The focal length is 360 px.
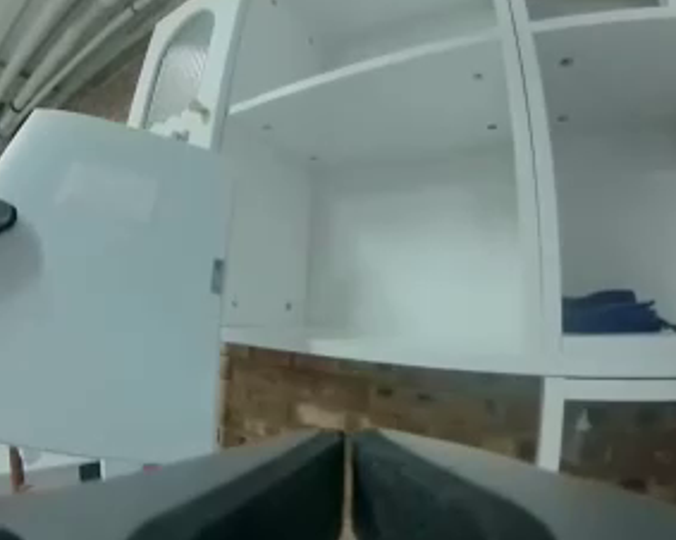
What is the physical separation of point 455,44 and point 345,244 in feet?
1.245

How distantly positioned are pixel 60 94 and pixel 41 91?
25.2 cm

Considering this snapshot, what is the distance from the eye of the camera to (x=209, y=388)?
0.279 metres

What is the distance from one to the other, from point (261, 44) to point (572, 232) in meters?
0.581

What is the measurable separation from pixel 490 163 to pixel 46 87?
254.9 cm

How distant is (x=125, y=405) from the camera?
242mm

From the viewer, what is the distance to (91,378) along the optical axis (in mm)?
236

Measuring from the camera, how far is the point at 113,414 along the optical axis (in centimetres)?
23.6

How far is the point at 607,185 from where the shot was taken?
1.405ft

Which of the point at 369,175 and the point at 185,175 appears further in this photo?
the point at 369,175

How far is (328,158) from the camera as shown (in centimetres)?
62.6

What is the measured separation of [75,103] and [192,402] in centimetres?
244.6

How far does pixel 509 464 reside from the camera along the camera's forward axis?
7.6 centimetres

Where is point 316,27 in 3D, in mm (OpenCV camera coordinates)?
(-46, -504, 661)

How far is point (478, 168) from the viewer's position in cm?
52.9

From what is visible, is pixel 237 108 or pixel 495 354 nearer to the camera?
pixel 495 354

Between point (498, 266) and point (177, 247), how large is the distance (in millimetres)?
424

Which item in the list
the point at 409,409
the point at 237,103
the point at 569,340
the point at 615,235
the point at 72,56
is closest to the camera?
the point at 569,340

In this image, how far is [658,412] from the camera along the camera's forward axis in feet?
1.337

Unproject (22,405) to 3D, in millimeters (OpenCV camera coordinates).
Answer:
(-226, 99, 205)

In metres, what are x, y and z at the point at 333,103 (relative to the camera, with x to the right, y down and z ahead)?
(-0.007, -0.221, 0.451)

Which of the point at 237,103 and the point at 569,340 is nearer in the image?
the point at 569,340

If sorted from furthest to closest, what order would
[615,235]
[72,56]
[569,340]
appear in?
[72,56], [615,235], [569,340]
